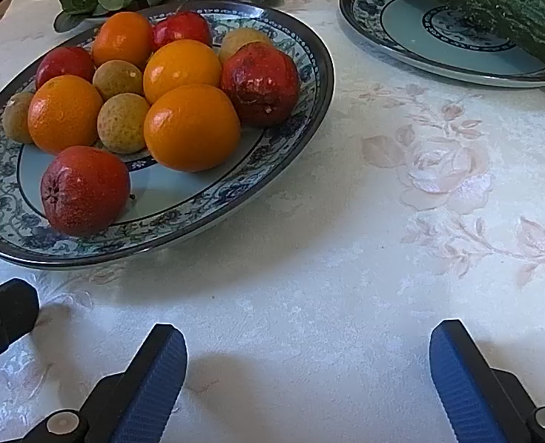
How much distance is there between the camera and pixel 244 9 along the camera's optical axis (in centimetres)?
22.5

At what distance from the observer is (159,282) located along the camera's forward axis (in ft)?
0.484

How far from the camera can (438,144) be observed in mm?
169

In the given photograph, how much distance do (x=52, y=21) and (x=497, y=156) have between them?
13.36 inches

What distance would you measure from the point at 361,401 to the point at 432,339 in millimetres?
25

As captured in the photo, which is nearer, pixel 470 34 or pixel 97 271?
pixel 97 271

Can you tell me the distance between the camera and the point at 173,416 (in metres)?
0.119

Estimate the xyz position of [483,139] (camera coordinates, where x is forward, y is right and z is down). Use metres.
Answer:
(0.169, 0.085, -0.033)

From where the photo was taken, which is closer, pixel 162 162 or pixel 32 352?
pixel 32 352

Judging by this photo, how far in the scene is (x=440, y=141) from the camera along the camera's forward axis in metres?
0.171

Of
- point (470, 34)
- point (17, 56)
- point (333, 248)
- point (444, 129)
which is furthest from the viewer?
point (17, 56)

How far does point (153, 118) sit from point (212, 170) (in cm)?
2.9

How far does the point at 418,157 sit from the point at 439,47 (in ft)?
0.269

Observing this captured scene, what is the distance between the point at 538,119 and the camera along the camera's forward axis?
0.572 ft

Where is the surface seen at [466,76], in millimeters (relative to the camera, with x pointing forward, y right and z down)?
(183, 86, -65)

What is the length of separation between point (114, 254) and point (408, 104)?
5.29 inches

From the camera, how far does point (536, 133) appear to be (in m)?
0.168

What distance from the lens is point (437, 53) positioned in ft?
0.672

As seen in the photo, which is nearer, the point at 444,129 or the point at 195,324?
the point at 195,324

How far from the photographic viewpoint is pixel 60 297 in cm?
14.8

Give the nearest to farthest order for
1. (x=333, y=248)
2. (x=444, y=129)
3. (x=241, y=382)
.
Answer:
(x=241, y=382) < (x=333, y=248) < (x=444, y=129)

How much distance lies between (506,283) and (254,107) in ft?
0.349

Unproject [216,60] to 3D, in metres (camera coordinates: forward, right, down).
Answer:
(0.175, -0.023, -0.064)
